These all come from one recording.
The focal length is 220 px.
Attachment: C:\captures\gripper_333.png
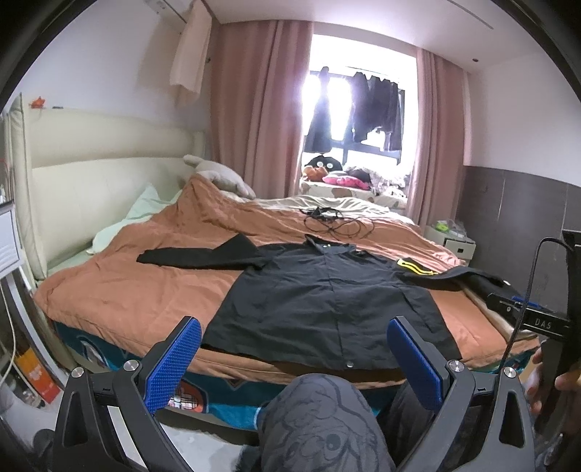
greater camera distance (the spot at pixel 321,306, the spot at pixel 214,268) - the spot at pixel 214,268
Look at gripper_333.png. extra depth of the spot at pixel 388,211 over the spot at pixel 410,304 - 101.1 centimetres
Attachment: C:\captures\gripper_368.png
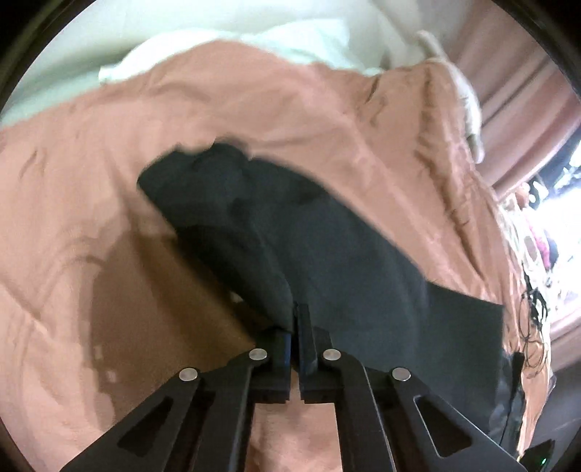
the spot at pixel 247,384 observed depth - 6.2 centimetres
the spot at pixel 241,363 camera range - 7.3 centimetres
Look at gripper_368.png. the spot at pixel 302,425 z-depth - 10.3 centimetres
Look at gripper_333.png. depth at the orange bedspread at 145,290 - 51.0 centimetres
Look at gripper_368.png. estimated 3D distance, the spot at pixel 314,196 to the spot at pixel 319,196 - 0.5 centimetres
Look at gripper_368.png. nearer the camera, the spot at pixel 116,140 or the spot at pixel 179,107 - the spot at pixel 116,140
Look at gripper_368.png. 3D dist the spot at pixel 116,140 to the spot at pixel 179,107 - 8.6 centimetres
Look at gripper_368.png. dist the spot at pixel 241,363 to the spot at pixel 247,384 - 1.2 centimetres
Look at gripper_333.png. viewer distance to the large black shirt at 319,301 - 54.0 centimetres
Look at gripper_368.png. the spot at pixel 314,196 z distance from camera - 17.7 centimetres
